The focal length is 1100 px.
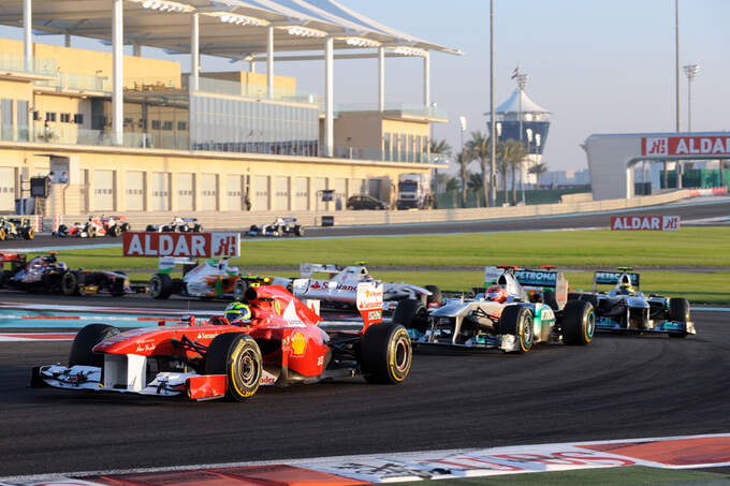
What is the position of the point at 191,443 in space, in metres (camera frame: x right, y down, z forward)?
(-1.62, 1.87, 10.27)

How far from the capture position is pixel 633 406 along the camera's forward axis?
13.2m

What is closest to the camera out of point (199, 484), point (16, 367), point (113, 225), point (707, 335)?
point (199, 484)

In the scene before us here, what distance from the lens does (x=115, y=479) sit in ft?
28.1

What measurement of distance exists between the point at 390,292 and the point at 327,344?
11.4 metres

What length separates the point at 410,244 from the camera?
60.9 meters

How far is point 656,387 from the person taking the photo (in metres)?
14.7

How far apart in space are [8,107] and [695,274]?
170 ft

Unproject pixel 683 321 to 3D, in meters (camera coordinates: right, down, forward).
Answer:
(6.30, 1.55, 21.81)

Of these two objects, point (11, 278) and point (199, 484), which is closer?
point (199, 484)

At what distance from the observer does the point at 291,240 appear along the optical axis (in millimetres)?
61719

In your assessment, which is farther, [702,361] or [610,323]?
[610,323]

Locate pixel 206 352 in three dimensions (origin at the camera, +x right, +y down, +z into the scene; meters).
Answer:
(-1.80, 1.25, 12.55)

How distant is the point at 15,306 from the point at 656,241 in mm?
47536

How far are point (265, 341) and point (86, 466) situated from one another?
16.2 feet

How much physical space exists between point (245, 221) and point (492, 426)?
68.1 m

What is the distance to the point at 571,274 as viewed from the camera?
41.2 metres

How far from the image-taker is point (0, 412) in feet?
38.4

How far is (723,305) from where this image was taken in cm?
3052

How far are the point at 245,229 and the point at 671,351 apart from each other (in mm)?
58422

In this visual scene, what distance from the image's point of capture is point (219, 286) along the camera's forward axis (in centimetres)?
2864

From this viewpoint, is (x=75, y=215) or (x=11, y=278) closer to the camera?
(x=11, y=278)

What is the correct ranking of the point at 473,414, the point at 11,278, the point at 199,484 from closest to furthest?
the point at 199,484
the point at 473,414
the point at 11,278
